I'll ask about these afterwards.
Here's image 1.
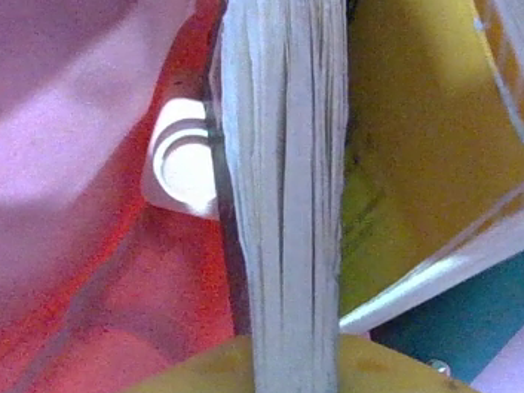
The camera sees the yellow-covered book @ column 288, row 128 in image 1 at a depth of 0.065 m.
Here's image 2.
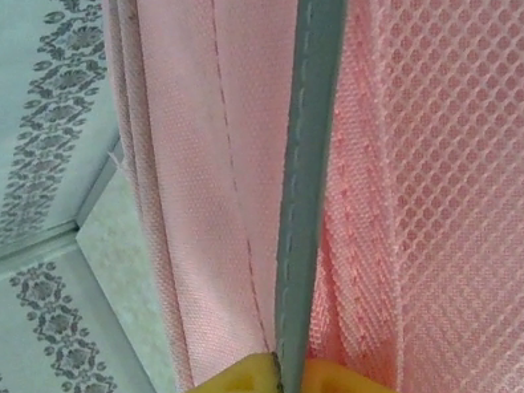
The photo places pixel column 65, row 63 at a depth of 0.433 m.
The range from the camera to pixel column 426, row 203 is 0.090 m.
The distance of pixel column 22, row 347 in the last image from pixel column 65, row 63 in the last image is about 0.525 m.
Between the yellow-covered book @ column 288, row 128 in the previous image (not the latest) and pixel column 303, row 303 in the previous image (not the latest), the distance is 0.019 m.
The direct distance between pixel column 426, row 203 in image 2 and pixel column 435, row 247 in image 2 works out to 0.008 m.
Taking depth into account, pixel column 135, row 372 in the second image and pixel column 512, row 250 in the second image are 0.839 m apart.
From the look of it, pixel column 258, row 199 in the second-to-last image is 0.065 m from the camera.
